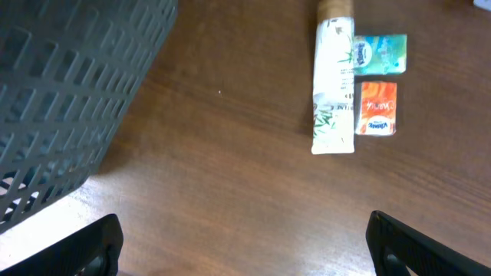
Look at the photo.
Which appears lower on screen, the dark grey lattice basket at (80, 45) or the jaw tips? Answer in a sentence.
In the photo, the jaw tips appear lower than the dark grey lattice basket at (80, 45).
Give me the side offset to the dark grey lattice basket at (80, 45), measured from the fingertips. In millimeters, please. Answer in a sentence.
The lateral offset of the dark grey lattice basket from the gripper fingertips is 133 millimeters to the left.
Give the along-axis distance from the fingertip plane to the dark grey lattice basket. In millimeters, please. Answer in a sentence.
Only counting the approach direction, the dark grey lattice basket is forward of the fingertip plane by 141 millimeters.
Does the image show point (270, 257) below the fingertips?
Yes.
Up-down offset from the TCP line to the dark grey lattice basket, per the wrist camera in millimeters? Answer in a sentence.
The TCP, moving up or down in the tool frame to center on the dark grey lattice basket, needs to go 52 millimeters up.
